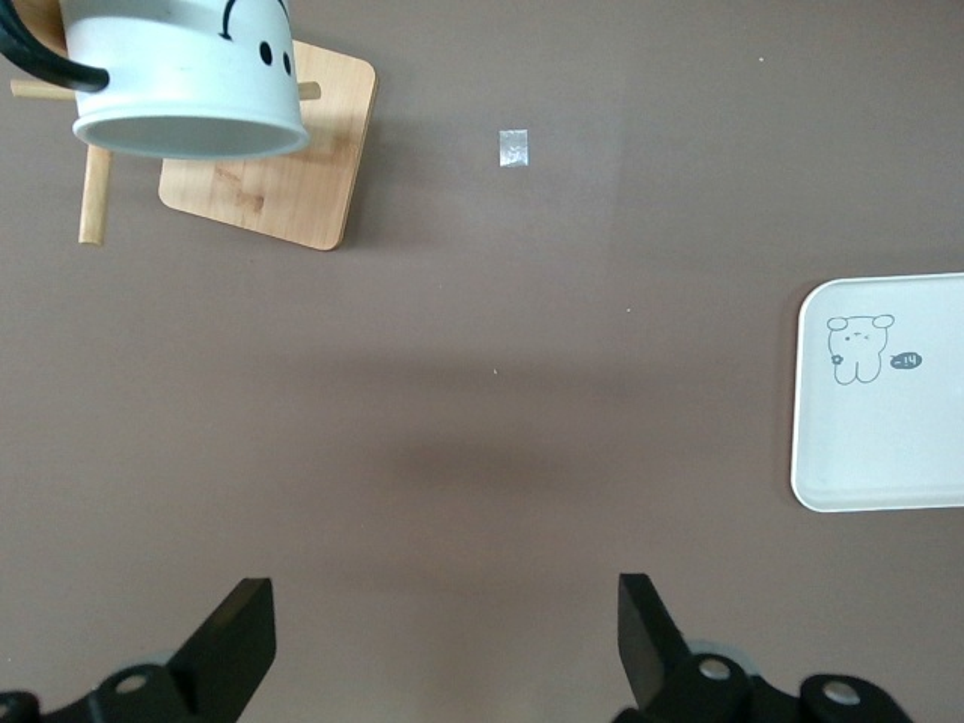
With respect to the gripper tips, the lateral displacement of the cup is 0.107m left.
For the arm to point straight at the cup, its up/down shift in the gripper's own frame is 0.166m up.
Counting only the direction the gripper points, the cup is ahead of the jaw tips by 0.068m.
